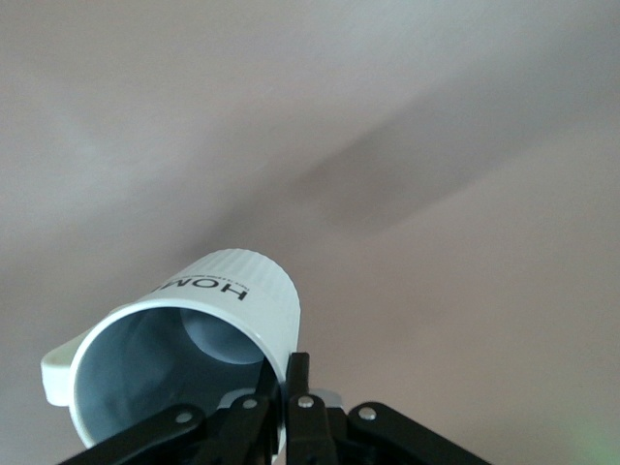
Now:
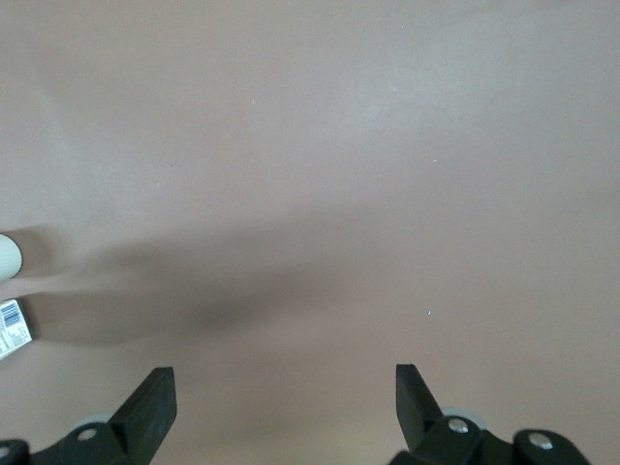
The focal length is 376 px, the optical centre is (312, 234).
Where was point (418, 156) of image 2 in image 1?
out of view
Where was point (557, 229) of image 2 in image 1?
out of view
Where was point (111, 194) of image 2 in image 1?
[192, 209]
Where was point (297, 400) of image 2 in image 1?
[534, 412]
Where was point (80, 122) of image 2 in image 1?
[105, 108]
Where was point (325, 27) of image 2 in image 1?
out of view
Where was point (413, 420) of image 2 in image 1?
on the gripper
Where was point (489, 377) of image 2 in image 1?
out of view
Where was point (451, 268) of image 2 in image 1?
out of view
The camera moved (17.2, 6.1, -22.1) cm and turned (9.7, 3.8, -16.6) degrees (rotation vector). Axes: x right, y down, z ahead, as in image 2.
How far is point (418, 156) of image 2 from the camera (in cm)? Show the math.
Match in image 1: out of view, so can't triangulate
Depth by eye ≈ 51.5 cm
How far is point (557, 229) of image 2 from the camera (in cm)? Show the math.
Match in image 1: out of view, so can't triangulate
Depth by eye ≈ 52.0 cm
